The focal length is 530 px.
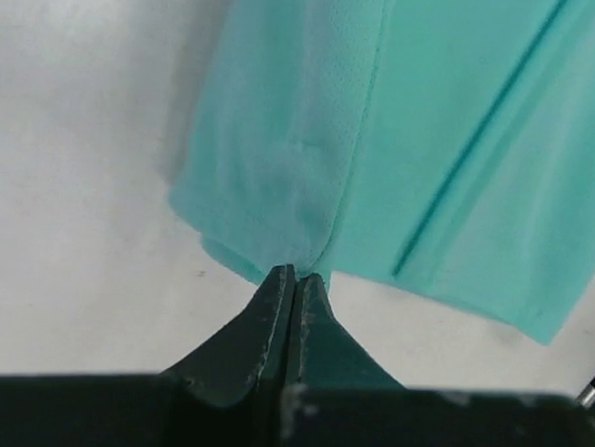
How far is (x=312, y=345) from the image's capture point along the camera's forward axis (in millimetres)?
90

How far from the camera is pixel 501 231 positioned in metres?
0.273

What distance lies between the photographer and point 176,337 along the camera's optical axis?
0.833 ft

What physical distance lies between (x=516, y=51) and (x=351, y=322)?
0.500ft

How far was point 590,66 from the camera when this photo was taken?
0.240 metres

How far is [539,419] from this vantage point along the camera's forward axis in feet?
0.104

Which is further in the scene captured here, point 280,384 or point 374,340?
point 374,340

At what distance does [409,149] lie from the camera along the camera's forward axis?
237mm

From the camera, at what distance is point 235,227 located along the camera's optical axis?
21.0 cm

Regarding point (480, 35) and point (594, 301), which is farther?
point (594, 301)

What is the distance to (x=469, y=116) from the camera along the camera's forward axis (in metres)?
0.237

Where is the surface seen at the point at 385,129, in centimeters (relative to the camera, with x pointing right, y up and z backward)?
(3.9, 4.1, -23.0)

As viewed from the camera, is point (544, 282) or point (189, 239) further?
point (544, 282)

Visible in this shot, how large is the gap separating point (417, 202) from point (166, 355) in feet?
0.465

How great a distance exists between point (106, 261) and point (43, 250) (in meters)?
0.025

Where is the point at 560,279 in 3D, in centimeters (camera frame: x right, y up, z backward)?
(15.3, -3.3, -29.9)

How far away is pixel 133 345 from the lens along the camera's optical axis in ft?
0.821

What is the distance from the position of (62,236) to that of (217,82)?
0.295 ft

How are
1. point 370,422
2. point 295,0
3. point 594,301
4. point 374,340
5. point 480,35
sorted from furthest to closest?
point 594,301, point 374,340, point 480,35, point 295,0, point 370,422

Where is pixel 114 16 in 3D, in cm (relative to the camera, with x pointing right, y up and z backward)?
(-6.4, 7.2, -18.6)

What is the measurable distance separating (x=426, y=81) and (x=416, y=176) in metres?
0.044

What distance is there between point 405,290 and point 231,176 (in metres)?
0.120

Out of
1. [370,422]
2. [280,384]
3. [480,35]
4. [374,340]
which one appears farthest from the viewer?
[374,340]
